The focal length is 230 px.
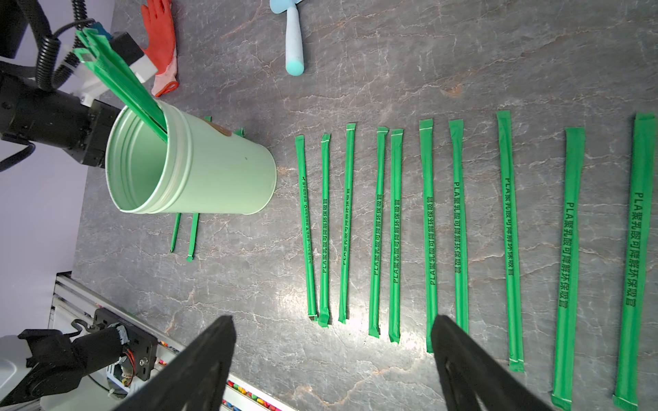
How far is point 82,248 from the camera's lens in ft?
1.783

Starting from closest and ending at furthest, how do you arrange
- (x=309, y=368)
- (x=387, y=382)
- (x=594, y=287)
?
(x=594, y=287), (x=387, y=382), (x=309, y=368)

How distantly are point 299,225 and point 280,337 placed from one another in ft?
0.489

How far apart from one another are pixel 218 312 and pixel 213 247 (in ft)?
0.315

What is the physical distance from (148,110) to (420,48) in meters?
0.291

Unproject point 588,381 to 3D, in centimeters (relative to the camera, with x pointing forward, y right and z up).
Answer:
(20.2, 22.5, -14.9)

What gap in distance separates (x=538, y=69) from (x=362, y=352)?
34.3cm

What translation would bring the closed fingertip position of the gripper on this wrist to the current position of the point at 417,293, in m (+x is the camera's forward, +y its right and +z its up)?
(0.164, 0.098, -0.047)

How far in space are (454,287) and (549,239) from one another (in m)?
0.095

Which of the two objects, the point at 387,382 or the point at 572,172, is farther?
the point at 387,382

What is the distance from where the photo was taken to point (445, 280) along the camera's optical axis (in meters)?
0.249

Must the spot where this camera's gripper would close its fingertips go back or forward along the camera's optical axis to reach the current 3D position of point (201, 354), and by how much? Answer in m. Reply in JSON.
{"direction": "back", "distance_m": 0.018}

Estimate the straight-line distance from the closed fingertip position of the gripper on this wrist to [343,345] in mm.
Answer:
226

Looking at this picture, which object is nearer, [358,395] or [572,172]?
[572,172]

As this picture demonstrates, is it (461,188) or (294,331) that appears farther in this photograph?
(294,331)

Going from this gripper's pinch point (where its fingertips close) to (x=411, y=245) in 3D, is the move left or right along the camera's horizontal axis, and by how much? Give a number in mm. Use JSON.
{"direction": "right", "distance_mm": 93}

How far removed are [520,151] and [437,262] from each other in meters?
0.133

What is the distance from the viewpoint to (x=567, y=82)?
0.222 m

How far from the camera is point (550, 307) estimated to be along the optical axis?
215 millimetres

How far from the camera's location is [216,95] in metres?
0.406

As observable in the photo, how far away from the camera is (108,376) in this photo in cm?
43.4

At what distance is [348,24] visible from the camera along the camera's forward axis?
317mm

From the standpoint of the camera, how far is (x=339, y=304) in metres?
0.293

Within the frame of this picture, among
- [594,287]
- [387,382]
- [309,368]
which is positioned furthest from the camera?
[309,368]

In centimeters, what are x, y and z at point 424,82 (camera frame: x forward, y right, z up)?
(27.3, 11.1, 12.9)

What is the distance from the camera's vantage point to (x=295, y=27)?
33.0 centimetres

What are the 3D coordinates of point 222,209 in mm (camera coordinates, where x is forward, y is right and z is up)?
(292, -137, -11)
